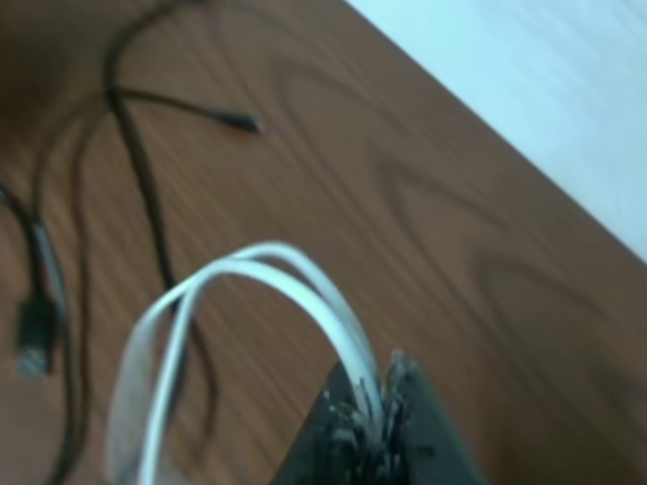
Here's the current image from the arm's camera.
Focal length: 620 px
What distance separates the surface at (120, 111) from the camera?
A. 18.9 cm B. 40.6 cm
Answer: B
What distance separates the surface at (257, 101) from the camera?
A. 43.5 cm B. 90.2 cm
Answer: A
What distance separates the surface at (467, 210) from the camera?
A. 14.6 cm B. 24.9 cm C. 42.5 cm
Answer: C
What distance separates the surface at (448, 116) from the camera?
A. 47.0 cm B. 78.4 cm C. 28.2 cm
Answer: A
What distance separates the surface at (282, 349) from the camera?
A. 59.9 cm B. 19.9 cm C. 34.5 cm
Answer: C
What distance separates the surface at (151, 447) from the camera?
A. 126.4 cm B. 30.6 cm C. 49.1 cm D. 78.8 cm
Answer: B
